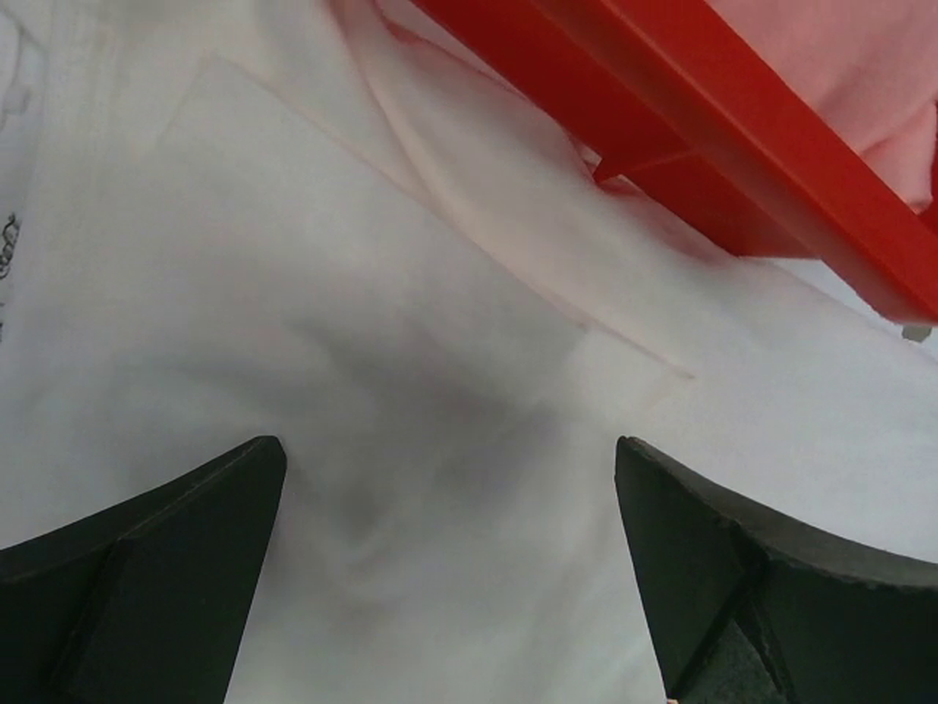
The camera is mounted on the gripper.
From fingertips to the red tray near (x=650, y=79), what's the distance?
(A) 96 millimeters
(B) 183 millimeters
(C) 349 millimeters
(A) 96 millimeters
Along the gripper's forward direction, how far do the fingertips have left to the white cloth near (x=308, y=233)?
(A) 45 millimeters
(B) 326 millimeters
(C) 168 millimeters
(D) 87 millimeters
(A) 45 millimeters
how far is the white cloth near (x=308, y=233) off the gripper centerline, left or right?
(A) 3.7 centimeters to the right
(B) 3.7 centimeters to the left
(B) 3.7 centimeters to the left
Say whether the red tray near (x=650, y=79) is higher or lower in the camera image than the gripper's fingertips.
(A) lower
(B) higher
(B) higher
